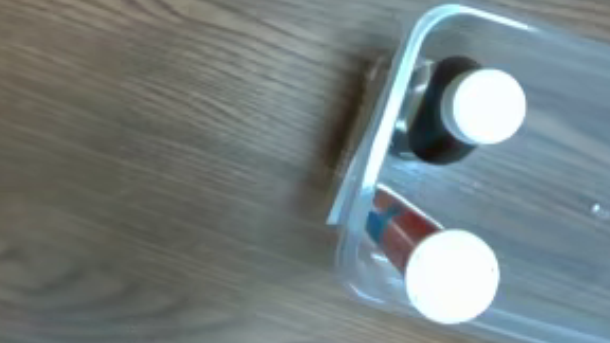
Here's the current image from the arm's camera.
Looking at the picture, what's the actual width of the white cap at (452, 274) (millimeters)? About 34 millimeters.
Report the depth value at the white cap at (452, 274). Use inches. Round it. About 10 inches.
